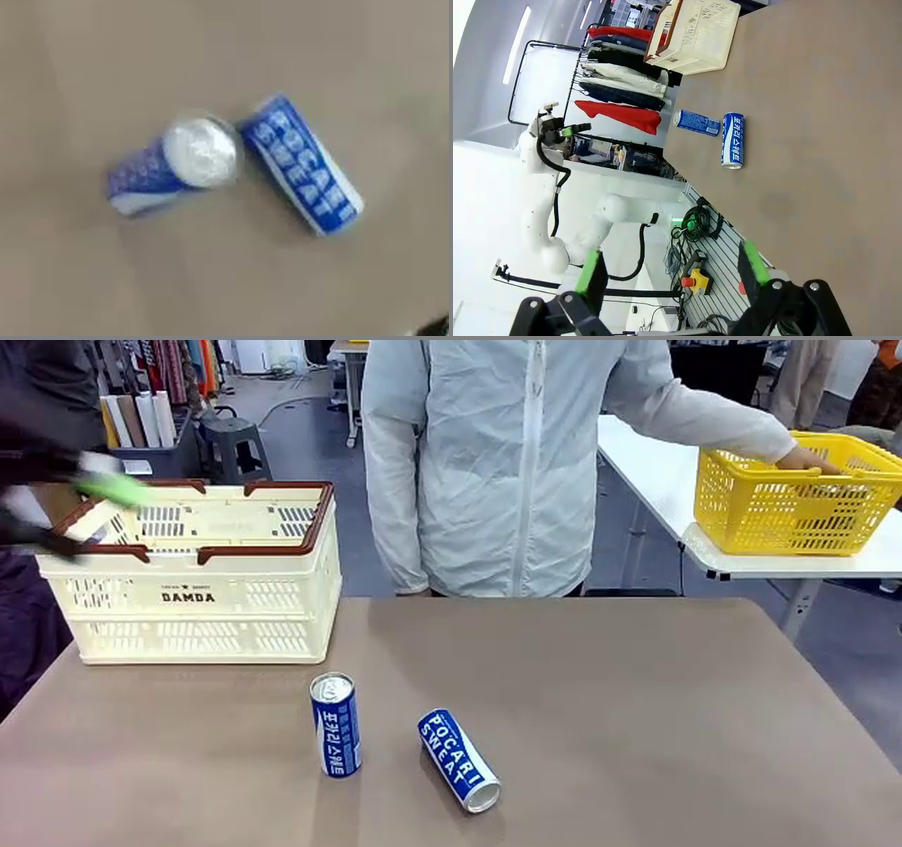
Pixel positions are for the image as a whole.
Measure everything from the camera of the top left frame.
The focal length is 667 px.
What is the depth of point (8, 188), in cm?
48.0
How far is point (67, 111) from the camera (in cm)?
51.5
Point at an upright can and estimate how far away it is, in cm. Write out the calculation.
Pixel: (175, 161)
Endpoints: (161, 136), (182, 194)
Size in the image = sqrt((182 - 161)^2 + (194 - 136)^2) = 62 px
Actual size ≈ 4.1 cm
Depth = focal length * actual size / size in the image = 667 * 4.1 / 62 = 44.1 cm
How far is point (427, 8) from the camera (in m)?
0.782
